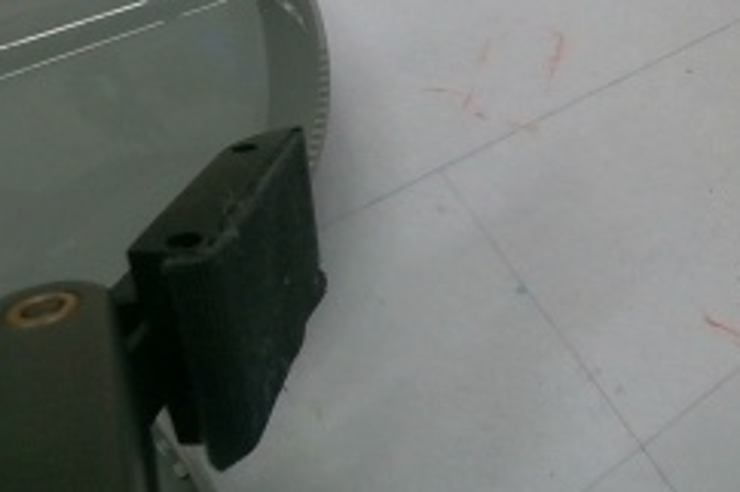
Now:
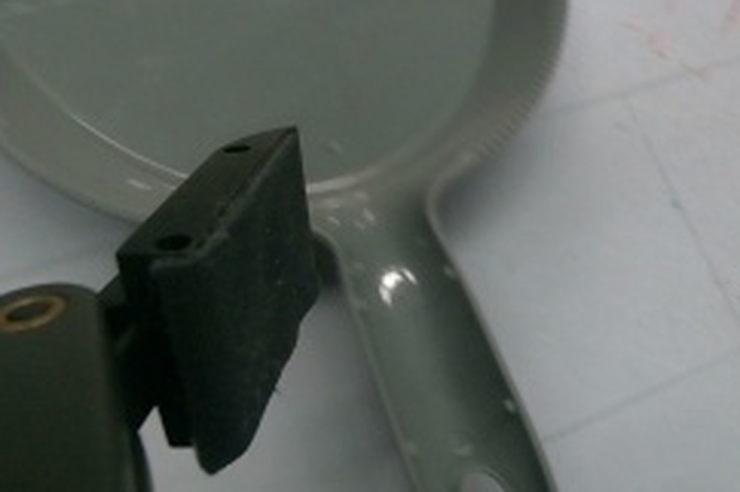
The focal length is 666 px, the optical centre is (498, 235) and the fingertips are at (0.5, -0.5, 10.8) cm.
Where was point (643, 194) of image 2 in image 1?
[480, 284]
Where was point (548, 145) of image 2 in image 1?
[356, 249]
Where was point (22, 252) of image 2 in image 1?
out of view
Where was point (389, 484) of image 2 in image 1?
out of view
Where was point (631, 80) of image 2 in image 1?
[448, 152]
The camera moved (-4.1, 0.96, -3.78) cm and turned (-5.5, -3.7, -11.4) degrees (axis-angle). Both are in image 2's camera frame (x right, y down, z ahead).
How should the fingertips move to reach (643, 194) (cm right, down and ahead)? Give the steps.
Same point in image 1: (480, 284)
Lens distortion: small
Corrected for the turn = (480, 284) rotated by (5.5, 3.7, 11.4) degrees = (520, 220)
Disparity in x = 520 - 643 = -123 px
Pixels from centre = 520 - 498 = 22 px
Depth = (focal length * move right - pixels from centre * move ahead) / disparity = (666 * (-4.1) - 22 * (-3.78)) / (-123) = (-2730.6 - (-83.16)) / (-123) = -2647.44 / (-123) = 21.5 cm
Right of the camera = (x - centre x) * depth / focal length = (643 - 498) * 21.5 / 666 = 4.7 cm
Down from the camera = (y - centre y) * depth / focal length = (194 - 235) * 21.5 / 666 = -1.3 cm
Offset = (right, down, depth) - fingertips = (4.7, -1.3, 21.5) - (0.5, -0.5, 10.8) = (4.2, -0.8, 10.7) cm
Between the fingers? no
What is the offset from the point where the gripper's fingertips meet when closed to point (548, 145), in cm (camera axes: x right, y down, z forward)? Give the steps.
Same point in image 1: (356, 249)
Lens distortion: small
Corrected for the turn = (356, 249) rotated by (5.5, 3.7, 11.4) degrees = (406, 162)
Disparity in x = 406 - 548 = -142 px
Pixels from centre = 406 - 498 = -92 px
Depth = (focal length * move right - pixels from centre * move ahead) / disparity = (666 * (-4.1) - (-92) * (-3.78)) / (-142) = (-2730.6 - 347.76) / (-142) = -3078.36 / (-142) = 21.7 cm
Right of the camera = (x - centre x) * depth / focal length = (548 - 498) * 21.7 / 666 = 1.6 cm
Down from the camera = (y - centre y) * depth / focal length = (145 - 235) * 21.7 / 666 = -2.9 cm
Offset = (right, down, depth) - fingertips = (1.6, -2.9, 21.7) - (0.5, -0.5, 10.8) = (1.1, -2.4, 10.9) cm
Between the fingers? no
